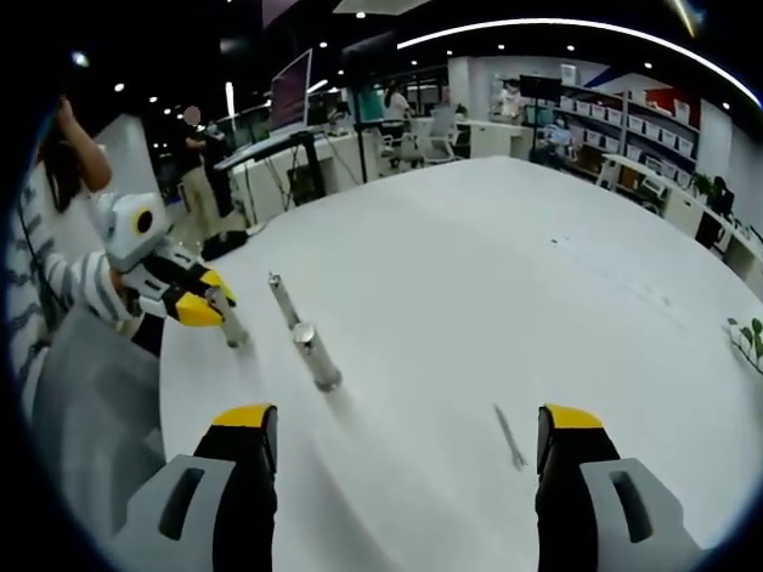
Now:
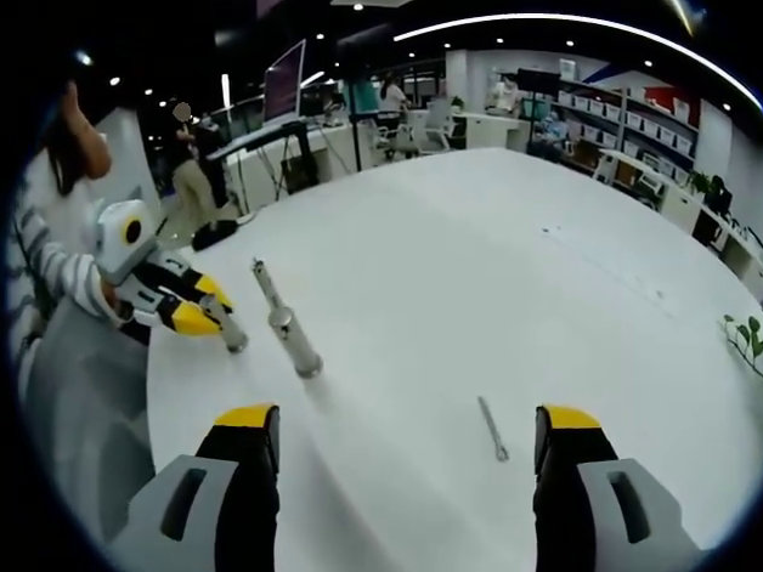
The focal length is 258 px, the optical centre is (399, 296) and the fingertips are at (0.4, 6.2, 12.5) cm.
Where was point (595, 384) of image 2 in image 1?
[600, 388]
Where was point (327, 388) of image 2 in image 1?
[346, 401]
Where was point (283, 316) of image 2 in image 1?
[306, 332]
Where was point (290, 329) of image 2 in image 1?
[313, 345]
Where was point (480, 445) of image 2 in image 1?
[491, 453]
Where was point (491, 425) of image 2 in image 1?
[507, 433]
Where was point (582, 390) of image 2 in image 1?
[587, 394]
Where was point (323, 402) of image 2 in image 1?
[343, 415]
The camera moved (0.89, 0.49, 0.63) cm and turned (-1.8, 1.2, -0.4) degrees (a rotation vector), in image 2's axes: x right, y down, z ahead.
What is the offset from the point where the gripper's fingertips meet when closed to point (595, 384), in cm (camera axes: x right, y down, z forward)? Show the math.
Match in image 1: (600, 388)
Lens distortion: too large to triangulate
Depth ~ 16.7 cm
Right of the camera ~ 17.1 cm
Down from the camera ~ 7.7 cm
From the fingertips = (right, down, depth) - fingertips = (17.1, 7.7, 16.7) - (0.4, 6.2, 12.5) = (16.7, 1.5, 4.2) cm
Is that point where the fingertips would close? no
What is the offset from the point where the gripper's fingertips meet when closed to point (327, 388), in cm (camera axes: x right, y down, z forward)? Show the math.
Match in image 1: (346, 401)
Lens distortion: too large to triangulate
Depth ~ 19.1 cm
Right of the camera ~ -5.8 cm
Down from the camera ~ 7.3 cm
From the fingertips = (right, down, depth) - fingertips = (-5.8, 7.3, 19.1) - (0.4, 6.2, 12.5) = (-6.2, 1.1, 6.6) cm
Is that point where the fingertips would close? no
